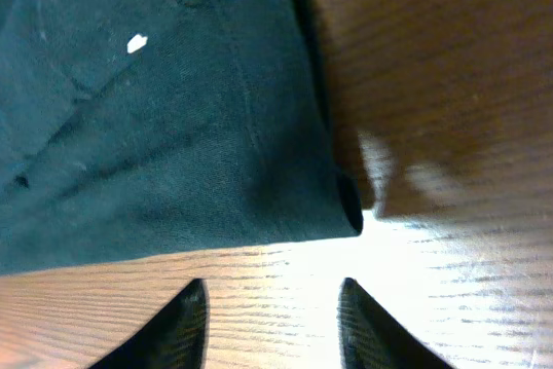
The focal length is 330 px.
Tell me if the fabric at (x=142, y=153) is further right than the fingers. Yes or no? No
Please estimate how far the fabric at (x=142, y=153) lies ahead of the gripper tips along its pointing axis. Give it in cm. 5.4 cm along the approach axis.
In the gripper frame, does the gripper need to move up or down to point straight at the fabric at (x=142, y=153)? Move up.
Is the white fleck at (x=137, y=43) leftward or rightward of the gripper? Should be left.
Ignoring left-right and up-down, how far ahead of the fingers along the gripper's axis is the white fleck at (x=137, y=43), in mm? 54 mm or so.
